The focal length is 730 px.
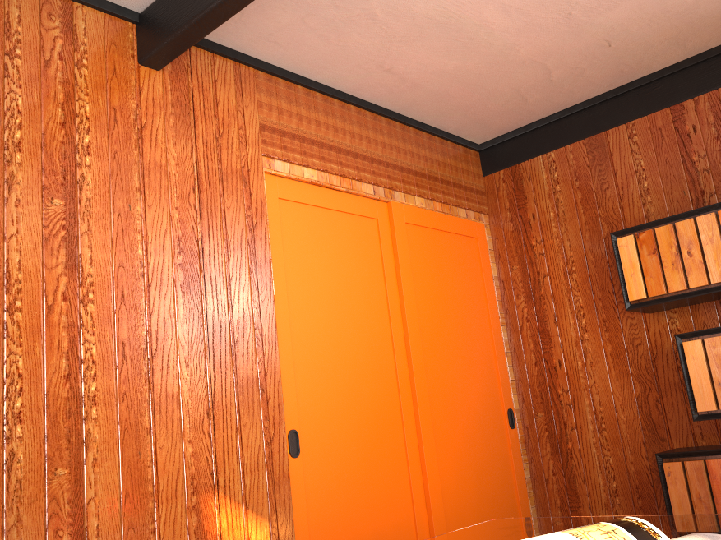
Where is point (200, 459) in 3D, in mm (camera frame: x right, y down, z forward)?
(-557, 656, 2542)

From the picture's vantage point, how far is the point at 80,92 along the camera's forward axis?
2.53 m

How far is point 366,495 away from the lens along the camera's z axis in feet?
10.4

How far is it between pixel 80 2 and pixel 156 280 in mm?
1039

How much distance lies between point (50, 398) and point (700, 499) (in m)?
2.67

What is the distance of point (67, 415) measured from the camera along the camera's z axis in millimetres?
2234

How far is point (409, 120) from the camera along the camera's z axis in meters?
3.97

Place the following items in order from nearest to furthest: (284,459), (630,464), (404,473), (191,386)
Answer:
(191,386) → (284,459) → (404,473) → (630,464)

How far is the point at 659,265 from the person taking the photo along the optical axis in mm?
3388

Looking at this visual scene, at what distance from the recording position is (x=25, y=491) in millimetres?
2095

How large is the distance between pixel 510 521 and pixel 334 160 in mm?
1932

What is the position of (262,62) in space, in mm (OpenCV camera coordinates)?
(-434, -919, 3218)

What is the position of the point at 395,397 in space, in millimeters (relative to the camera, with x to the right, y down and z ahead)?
(167, 603, 3465)

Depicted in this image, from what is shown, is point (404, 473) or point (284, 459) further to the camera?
point (404, 473)

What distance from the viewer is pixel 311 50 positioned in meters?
3.18

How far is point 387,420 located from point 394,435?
0.25 ft

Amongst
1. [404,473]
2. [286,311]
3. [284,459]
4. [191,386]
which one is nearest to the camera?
[191,386]

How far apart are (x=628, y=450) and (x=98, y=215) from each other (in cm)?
281

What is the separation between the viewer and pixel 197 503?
8.18 ft

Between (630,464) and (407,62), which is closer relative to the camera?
(407,62)

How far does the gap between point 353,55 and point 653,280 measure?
1.73 meters

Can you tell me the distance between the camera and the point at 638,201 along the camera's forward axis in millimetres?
3803

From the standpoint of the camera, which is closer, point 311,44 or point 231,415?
point 231,415
